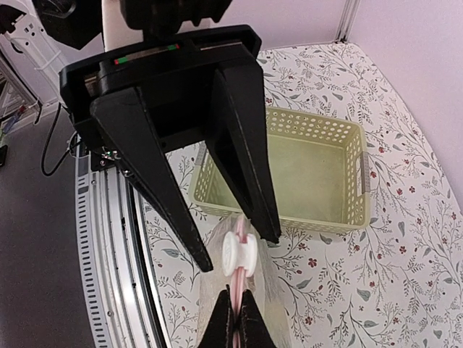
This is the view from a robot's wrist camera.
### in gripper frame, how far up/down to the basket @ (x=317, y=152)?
Down: 0.085 m.

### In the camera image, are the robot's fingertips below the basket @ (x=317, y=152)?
Yep.

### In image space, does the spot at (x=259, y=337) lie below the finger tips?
Yep.

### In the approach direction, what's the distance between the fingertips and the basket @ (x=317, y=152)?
Around 0.402 m.

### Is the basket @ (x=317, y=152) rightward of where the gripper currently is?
Yep.

